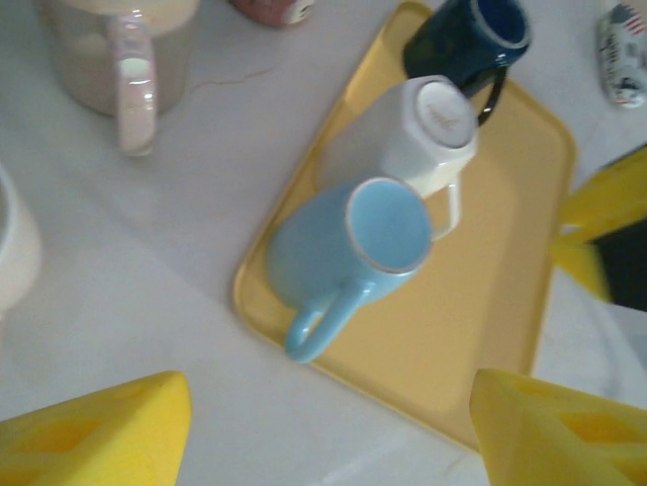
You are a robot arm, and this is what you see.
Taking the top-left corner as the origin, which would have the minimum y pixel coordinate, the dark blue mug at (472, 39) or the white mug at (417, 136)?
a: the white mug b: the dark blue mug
b: the dark blue mug
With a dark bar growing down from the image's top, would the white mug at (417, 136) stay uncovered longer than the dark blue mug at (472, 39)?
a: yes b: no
a: yes
